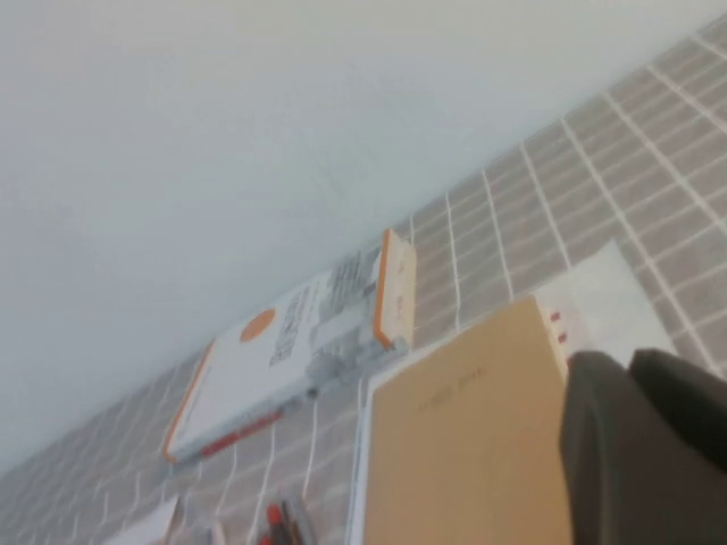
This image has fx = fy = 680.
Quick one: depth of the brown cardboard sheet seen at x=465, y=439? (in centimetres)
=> 39.4 centimeters
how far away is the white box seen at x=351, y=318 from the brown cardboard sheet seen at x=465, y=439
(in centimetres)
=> 23.4 centimeters
